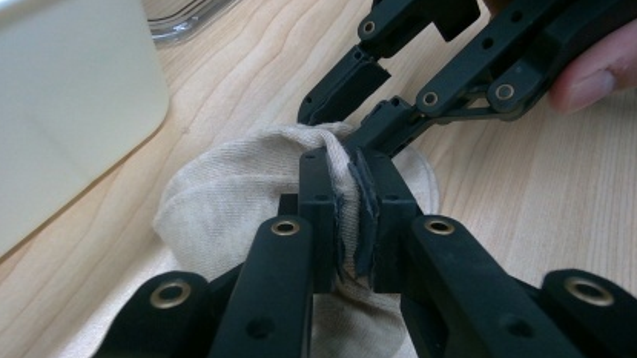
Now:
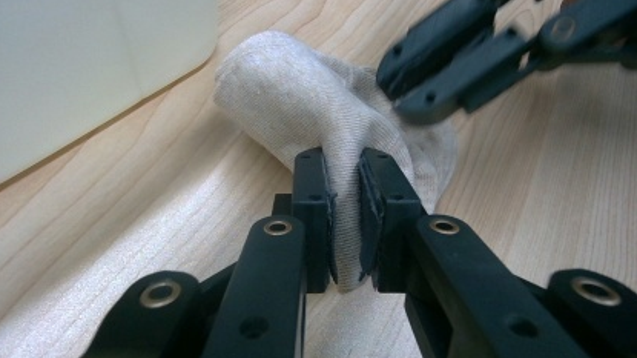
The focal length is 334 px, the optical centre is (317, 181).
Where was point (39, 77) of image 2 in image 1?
out of view
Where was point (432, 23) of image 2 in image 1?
moved
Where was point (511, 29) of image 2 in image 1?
moved
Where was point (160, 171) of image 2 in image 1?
[114, 259]
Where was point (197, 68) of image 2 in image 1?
[151, 134]
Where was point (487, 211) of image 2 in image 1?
hidden
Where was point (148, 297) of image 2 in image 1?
on the gripper
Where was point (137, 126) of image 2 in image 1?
[90, 211]
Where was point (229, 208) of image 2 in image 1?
hidden
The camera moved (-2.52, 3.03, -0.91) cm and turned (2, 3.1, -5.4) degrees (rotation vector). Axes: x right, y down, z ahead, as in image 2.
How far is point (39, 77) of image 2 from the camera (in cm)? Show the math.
Match in image 1: out of view, so can't triangulate
Depth by eye ≈ 9.8 cm
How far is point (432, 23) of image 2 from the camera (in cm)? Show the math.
Match in image 1: it moved, so can't triangulate
Depth by eye ≈ 10.8 cm
